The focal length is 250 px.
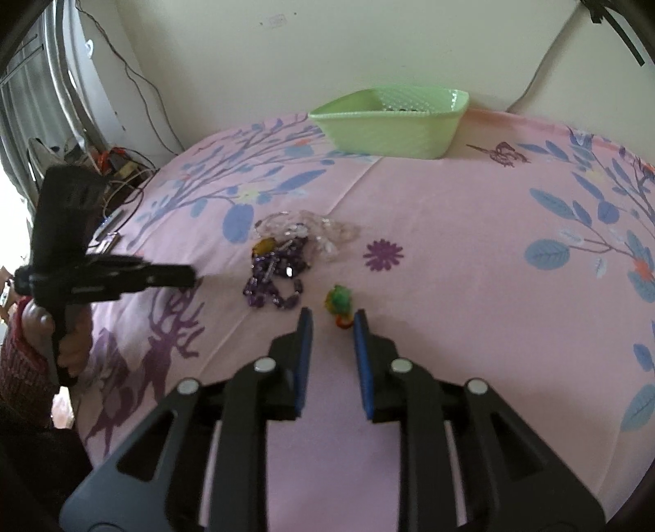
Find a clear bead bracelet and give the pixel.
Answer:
(324,228)

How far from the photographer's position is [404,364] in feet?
0.256

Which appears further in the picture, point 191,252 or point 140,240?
point 140,240

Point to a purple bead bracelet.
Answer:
(275, 282)

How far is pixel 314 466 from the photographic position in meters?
0.084

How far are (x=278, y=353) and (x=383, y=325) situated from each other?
0.196ft

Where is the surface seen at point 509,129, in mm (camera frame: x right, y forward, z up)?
(244, 249, 179)

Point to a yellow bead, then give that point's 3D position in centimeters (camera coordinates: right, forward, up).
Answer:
[263, 247], at (-5.0, 18.2, 0.8)

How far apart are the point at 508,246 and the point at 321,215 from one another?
0.142 m

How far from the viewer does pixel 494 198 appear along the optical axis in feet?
0.545

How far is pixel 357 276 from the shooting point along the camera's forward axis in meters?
0.151

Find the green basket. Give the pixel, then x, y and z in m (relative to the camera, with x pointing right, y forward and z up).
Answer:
[392,118], at (0.056, 0.201, 0.128)

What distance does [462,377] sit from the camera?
9.5 cm

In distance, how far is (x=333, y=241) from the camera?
177mm

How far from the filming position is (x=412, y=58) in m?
0.267

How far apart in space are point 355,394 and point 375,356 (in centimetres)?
3.3

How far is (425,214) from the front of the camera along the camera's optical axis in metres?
0.172

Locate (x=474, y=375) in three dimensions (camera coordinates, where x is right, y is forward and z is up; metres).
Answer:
(0.066, 0.094, -0.054)

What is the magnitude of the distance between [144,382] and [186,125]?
2.456 feet

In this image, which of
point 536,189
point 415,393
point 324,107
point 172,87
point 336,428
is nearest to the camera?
point 415,393

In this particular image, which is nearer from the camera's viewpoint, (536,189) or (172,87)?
(536,189)
